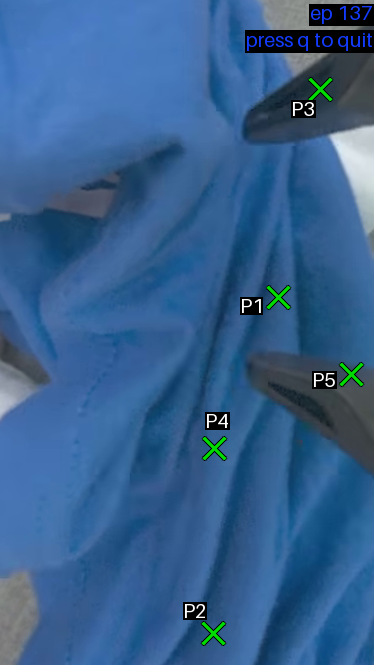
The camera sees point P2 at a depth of 13.5 centimetres.
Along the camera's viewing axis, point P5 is 8.8 centimetres out.
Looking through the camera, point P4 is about 12.2 centimetres away.
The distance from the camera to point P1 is 11.7 centimetres.
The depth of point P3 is 7.8 centimetres.
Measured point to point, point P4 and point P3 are 7.9 centimetres apart.
